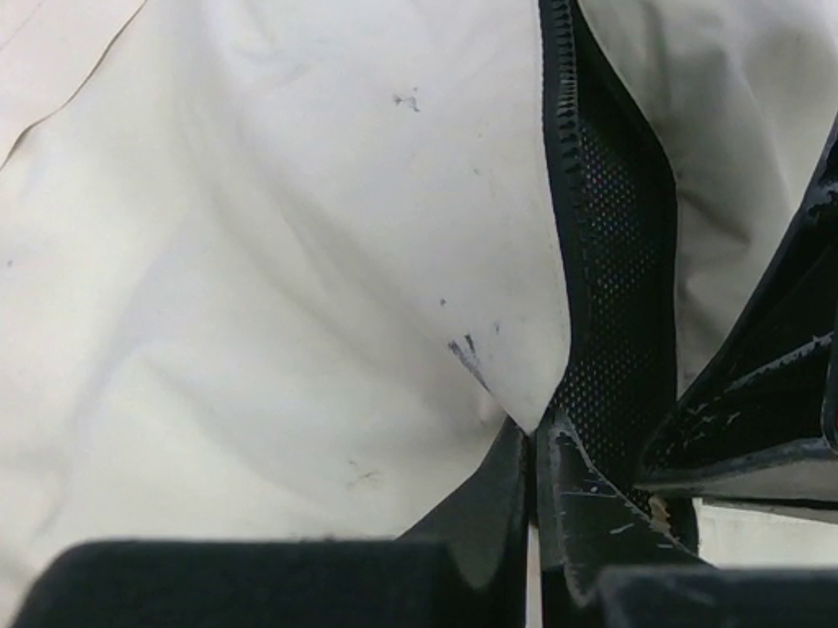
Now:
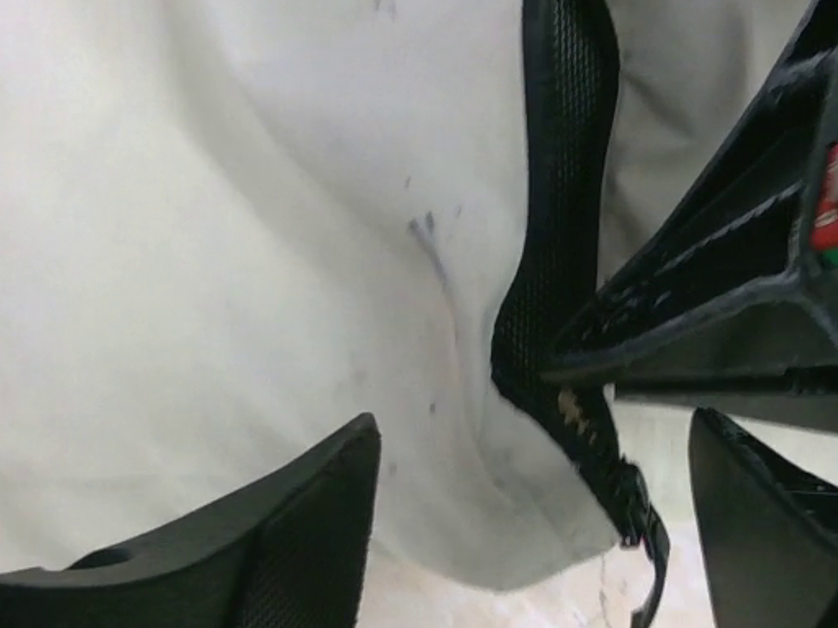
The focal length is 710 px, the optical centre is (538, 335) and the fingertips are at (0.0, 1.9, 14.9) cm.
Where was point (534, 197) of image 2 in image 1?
[574, 319]
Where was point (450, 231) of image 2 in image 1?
[490, 351]
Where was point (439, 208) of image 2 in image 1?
[477, 327]
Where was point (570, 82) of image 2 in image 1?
[612, 213]
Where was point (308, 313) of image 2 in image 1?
[344, 422]
